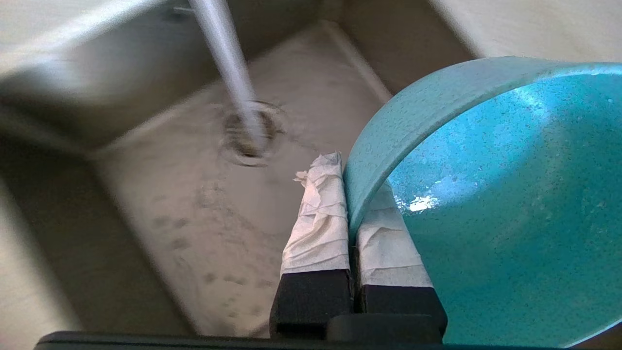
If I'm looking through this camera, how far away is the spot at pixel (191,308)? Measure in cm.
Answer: 47.6 centimetres
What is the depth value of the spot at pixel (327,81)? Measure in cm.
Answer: 56.7 centimetres
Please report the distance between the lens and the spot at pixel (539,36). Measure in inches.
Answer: 13.8 inches
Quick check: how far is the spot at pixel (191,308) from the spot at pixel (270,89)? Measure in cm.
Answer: 38.0 centimetres
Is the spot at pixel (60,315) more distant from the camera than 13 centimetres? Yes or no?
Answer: yes
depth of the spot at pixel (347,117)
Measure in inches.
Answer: 22.0 inches
